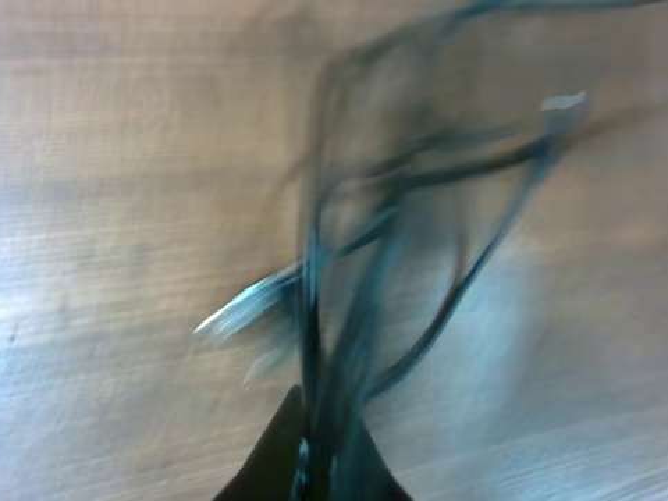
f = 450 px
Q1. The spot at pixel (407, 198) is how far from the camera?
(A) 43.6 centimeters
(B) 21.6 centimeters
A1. B

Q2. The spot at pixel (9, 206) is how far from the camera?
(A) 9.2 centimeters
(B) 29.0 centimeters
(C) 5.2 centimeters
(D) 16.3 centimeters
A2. D

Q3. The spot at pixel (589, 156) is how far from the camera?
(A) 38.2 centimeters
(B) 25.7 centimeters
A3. B

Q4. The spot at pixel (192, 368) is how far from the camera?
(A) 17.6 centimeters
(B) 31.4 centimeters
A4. A

